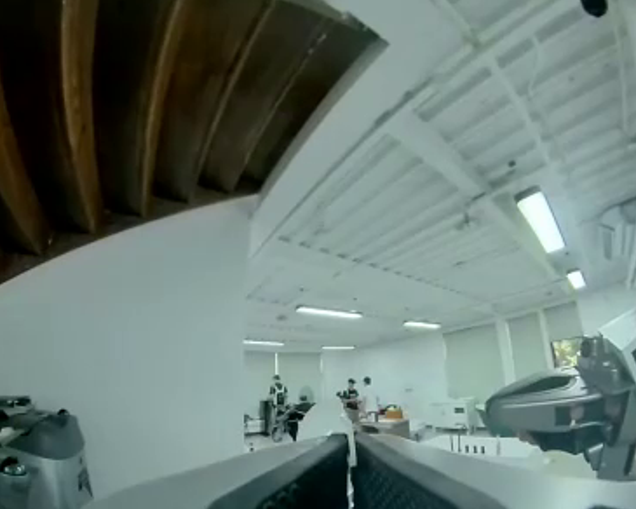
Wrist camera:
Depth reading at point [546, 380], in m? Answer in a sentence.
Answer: It's roughly 0.19 m from the lens.
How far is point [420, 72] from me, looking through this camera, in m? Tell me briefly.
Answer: About 0.99 m.
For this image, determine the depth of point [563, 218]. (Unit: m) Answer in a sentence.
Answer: The camera is 2.09 m from point [563, 218].
